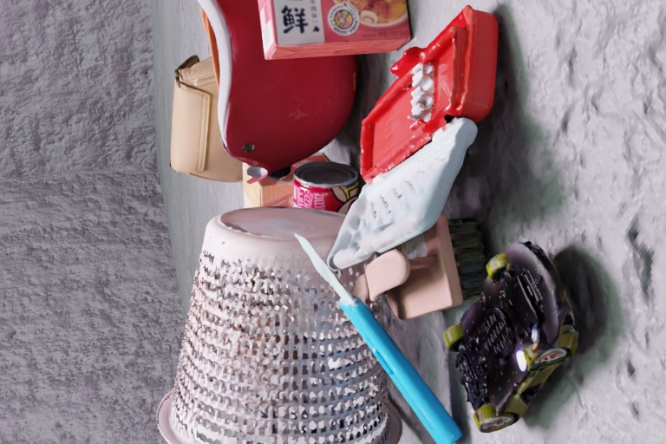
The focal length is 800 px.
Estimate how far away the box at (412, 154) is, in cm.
56.4
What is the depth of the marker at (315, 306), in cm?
92.0
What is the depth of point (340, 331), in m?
0.868
